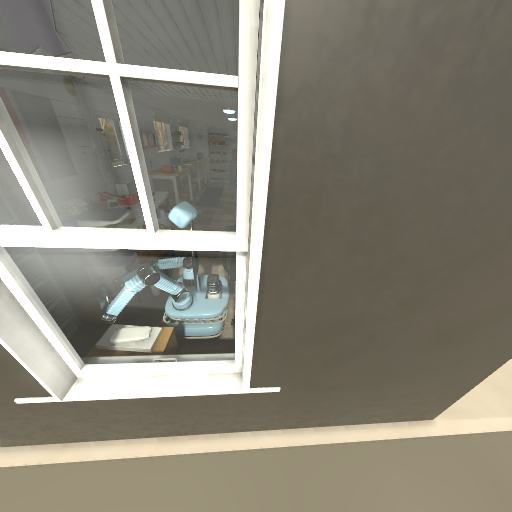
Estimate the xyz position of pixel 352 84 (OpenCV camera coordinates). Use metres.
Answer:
(0.178, -0.316, 0.354)

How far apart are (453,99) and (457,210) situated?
0.265 metres

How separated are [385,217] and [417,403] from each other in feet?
4.303

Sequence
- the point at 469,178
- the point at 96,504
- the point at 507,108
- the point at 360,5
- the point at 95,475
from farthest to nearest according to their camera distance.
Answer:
the point at 95,475 > the point at 96,504 > the point at 469,178 > the point at 507,108 > the point at 360,5

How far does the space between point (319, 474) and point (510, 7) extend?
175.4cm

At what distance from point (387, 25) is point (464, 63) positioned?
0.550 ft

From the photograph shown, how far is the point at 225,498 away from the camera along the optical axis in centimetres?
95.4

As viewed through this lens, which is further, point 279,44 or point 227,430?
point 227,430

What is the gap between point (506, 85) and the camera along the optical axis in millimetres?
371

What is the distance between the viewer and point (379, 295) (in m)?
0.645

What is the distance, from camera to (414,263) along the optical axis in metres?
0.584

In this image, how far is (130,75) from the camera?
353mm

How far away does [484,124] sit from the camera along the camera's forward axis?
403 mm

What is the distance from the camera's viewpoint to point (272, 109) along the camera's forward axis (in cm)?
35.7

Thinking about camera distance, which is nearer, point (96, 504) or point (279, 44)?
point (279, 44)

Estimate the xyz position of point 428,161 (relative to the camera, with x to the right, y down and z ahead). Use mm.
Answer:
(389, -213, 434)

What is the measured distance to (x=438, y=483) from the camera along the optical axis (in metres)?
1.044

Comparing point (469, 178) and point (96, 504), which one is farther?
point (96, 504)

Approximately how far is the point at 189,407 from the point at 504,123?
1.457 meters

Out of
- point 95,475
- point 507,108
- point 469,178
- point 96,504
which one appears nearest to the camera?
point 507,108

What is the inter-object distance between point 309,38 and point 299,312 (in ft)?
2.148

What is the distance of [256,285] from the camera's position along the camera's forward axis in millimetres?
573

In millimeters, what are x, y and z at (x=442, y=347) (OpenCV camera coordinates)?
(811, 398, 837)
